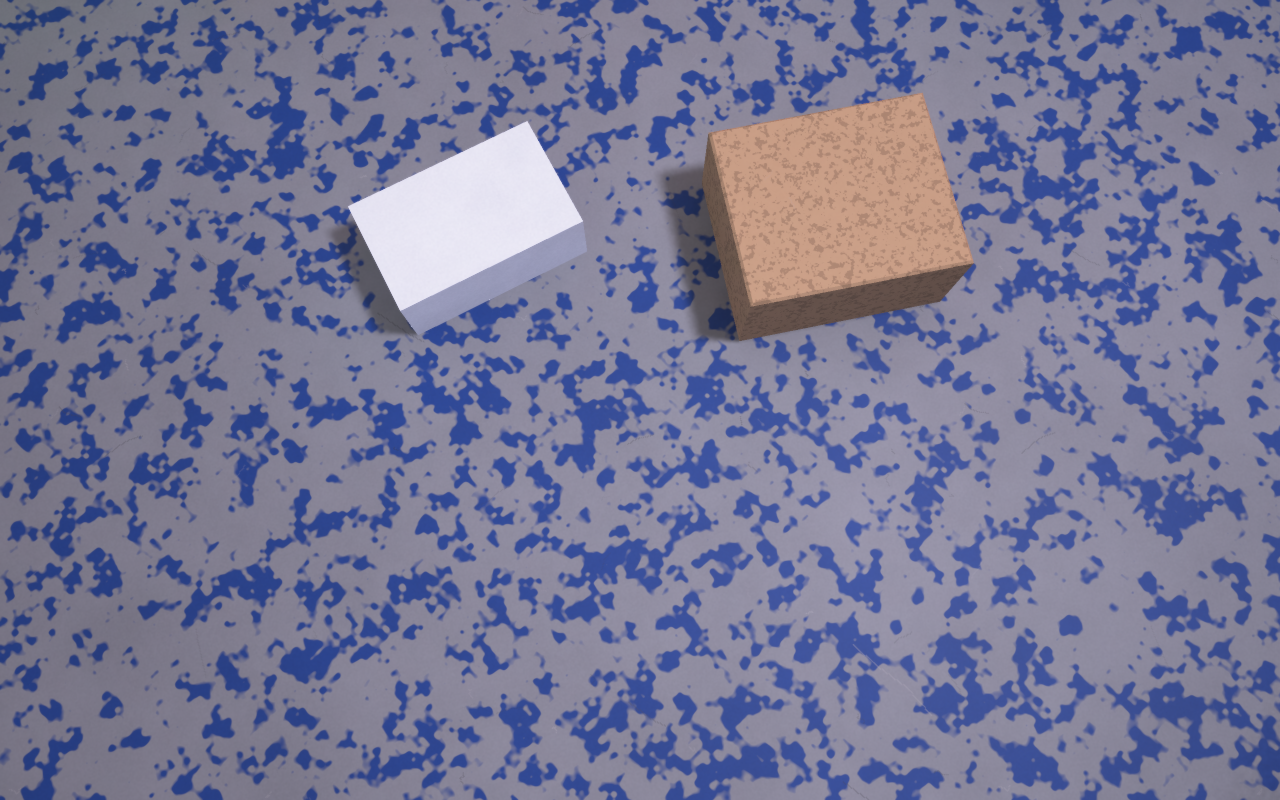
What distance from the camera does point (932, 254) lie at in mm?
286

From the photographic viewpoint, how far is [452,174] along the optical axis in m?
0.304

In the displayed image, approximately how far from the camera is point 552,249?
1.011 ft

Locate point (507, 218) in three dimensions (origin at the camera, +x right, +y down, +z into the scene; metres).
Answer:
(-0.040, -0.055, 0.301)

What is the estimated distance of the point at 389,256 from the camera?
29.8 cm

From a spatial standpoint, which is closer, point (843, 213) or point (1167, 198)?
point (843, 213)

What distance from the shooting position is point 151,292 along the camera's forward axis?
0.321 m

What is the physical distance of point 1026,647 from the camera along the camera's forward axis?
0.294 meters

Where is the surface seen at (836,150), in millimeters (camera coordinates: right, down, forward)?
(58, -74, 293)

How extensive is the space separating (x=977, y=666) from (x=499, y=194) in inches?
7.88

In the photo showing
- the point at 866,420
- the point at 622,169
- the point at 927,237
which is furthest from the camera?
the point at 622,169

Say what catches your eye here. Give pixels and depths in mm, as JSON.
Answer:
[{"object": "box", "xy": [833, 216], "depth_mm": 289}]

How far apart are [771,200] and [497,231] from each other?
0.082 m

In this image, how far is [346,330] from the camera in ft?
1.042

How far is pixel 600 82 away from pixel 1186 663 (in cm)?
25.8

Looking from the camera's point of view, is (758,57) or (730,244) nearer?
(730,244)

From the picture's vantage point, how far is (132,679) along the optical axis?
29.3 cm

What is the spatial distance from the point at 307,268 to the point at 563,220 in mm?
88
